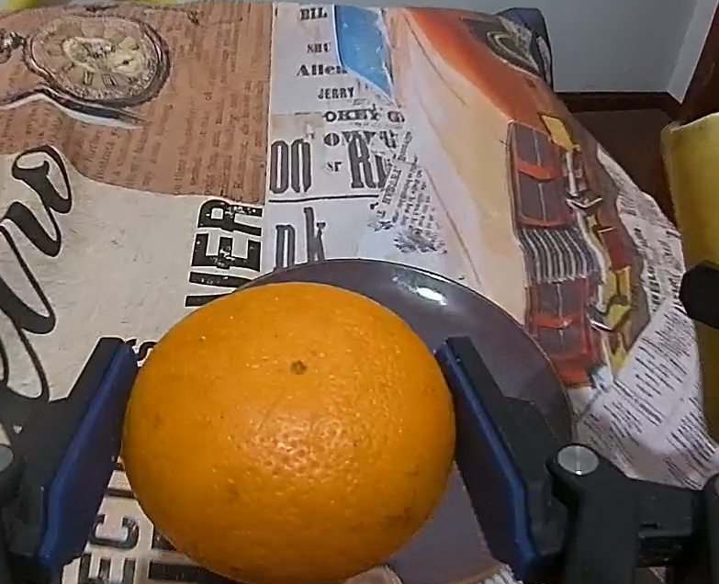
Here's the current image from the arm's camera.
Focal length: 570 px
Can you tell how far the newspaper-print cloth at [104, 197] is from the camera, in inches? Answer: The depth is 13 in.
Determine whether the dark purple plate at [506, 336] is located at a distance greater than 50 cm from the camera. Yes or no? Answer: no
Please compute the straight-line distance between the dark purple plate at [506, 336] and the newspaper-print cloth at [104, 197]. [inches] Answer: Estimated: 10 in.
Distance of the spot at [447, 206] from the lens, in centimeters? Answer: It's 39 cm away.
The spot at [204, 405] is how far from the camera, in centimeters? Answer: The camera is 9 cm from the spot at [204, 405].
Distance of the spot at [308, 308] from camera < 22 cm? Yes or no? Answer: yes
